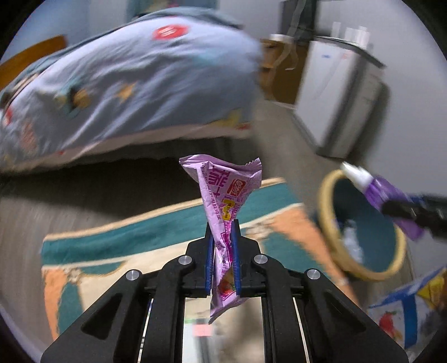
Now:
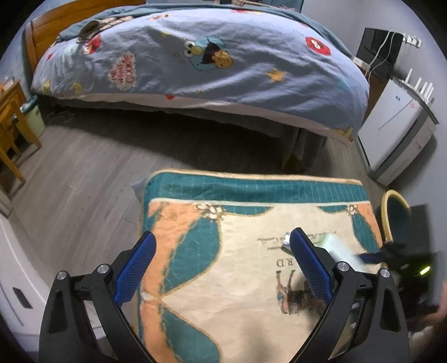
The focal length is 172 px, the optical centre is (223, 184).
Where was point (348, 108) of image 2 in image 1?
[219, 87]
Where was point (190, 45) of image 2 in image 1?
[56, 98]
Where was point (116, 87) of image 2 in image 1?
[27, 155]
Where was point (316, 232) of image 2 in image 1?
hidden
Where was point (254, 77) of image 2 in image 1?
[108, 105]
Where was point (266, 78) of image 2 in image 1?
[117, 100]
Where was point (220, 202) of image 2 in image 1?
[79, 265]
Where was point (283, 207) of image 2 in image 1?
[138, 258]
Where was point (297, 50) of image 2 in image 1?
[142, 51]
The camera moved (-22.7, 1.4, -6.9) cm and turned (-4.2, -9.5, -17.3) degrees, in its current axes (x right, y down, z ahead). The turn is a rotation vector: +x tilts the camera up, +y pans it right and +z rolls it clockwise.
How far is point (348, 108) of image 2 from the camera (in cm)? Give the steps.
Match in image 1: (219, 87)
Lens distortion: too large to triangulate
Depth: about 31.9 cm
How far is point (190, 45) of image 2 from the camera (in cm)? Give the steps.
Match in image 1: (56, 98)
Lens distortion: too large to triangulate
Depth: about 37.1 cm
